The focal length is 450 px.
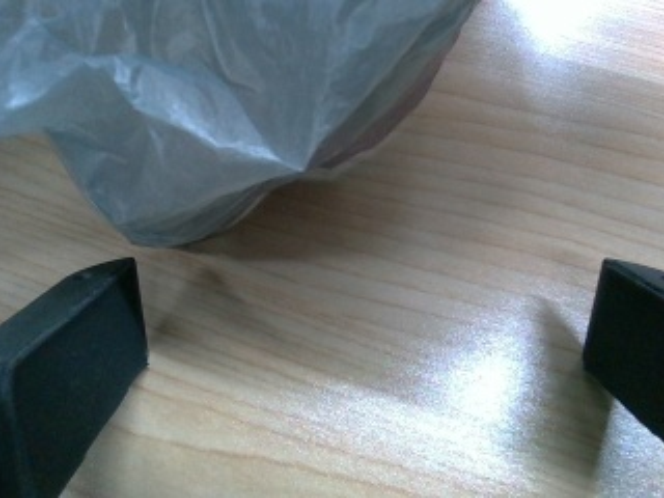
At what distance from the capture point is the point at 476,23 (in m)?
0.15

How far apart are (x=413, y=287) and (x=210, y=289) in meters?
0.05

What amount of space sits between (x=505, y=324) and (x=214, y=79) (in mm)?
83

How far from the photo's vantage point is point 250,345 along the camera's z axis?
0.339 ft

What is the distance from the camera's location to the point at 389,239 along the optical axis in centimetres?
11.3

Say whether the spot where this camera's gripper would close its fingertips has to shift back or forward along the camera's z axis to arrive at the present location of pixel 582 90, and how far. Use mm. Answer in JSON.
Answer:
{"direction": "forward", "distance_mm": 22}

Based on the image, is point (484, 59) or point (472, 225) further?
point (484, 59)

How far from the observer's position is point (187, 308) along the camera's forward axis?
0.11m

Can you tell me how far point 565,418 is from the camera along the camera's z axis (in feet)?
0.33

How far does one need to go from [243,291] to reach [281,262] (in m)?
0.01

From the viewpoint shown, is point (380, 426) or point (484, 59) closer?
point (380, 426)

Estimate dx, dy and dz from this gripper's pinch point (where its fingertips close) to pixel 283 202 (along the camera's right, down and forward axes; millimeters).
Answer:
(-19, -19, 5)

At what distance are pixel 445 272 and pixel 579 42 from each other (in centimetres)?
9.4

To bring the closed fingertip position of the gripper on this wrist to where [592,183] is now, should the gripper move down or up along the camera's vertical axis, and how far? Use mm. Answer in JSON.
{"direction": "up", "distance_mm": 24}

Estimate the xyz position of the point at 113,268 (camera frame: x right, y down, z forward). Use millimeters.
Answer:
(-40, 4, 81)

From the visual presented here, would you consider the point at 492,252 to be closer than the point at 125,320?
No

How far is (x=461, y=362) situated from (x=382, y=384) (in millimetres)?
19

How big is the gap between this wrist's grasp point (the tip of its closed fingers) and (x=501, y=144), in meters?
0.06

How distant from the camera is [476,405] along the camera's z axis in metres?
0.10

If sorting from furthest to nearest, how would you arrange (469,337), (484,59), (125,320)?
(484,59), (469,337), (125,320)

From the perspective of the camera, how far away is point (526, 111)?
131 millimetres

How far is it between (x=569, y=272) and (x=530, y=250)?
0.035 feet

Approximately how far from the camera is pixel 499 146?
0.12 meters

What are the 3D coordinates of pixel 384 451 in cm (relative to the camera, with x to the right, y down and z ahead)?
(1.1, 4.3, 9.6)

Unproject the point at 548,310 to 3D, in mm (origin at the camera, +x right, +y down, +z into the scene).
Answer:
(51, 15, 108)

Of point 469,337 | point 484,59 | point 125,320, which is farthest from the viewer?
point 484,59

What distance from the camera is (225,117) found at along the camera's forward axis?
6.1cm
